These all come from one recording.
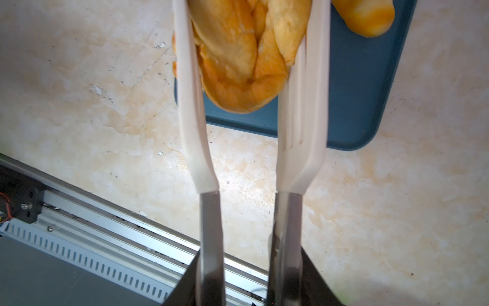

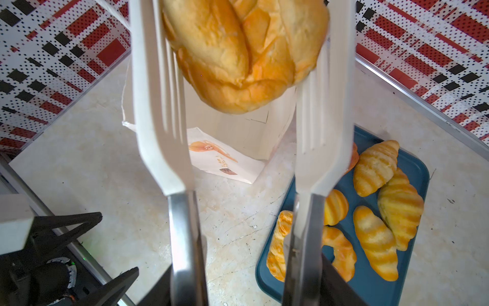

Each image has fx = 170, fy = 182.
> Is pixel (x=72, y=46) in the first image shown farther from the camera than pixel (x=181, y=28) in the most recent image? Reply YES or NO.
YES
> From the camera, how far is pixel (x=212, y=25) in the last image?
6.7 cm
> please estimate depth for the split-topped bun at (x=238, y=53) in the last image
7.2 cm
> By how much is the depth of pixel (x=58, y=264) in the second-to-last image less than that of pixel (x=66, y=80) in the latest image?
11.4 cm
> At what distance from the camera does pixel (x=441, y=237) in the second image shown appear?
36.5 cm
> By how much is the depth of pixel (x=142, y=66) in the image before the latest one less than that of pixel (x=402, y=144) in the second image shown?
16.5 cm
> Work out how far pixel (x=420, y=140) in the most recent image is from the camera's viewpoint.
41.1 cm
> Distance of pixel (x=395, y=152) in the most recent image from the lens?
36.0 cm
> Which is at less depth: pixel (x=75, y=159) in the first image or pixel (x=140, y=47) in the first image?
Pixel (x=140, y=47) in the first image
